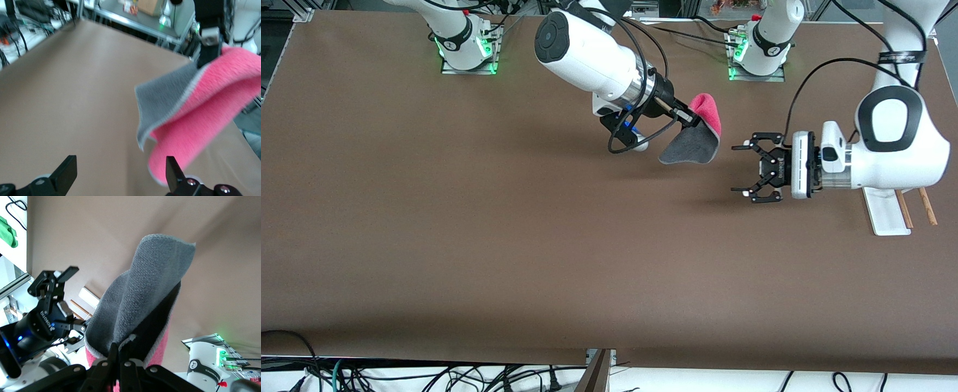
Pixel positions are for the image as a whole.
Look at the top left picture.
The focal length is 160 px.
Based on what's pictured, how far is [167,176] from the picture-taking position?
5.52 inches

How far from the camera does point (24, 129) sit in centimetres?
45.3

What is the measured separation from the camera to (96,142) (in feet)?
1.656

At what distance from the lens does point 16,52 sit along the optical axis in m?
0.674

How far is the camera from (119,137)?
546 mm

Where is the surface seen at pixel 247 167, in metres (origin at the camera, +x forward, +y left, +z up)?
(0.666, -0.493, -0.286)

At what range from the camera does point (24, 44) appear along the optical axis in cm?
69.9

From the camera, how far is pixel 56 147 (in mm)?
450

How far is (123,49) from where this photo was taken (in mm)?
1052

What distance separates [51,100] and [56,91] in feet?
0.161

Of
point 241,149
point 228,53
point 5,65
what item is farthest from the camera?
point 241,149

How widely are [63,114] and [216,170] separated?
598 mm

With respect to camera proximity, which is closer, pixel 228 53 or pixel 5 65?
pixel 228 53

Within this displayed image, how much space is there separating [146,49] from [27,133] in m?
0.973

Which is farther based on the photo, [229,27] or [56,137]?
[56,137]

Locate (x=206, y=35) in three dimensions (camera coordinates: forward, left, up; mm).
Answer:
(235, -112, 97)

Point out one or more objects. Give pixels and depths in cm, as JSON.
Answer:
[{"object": "towel", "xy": [195, 122], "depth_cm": 25.1}]

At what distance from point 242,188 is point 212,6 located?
641 mm
